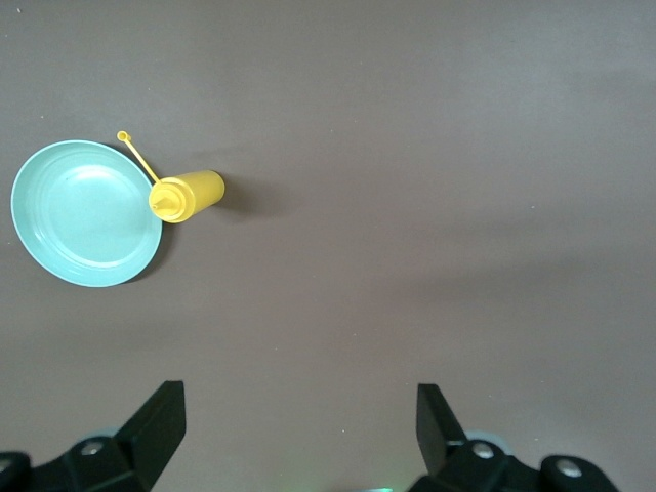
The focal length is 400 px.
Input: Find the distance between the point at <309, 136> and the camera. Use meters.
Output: Looks like 0.525 meters.
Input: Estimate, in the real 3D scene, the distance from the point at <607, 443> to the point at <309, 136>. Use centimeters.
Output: They're about 68.5 centimeters apart.
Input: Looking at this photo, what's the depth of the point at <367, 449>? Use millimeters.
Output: Depth: 646 millimeters.
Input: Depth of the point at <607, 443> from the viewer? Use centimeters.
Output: Looks like 64.8 centimeters.
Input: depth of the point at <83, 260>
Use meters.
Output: Its depth is about 0.555 meters.
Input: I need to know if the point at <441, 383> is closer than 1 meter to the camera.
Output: Yep.
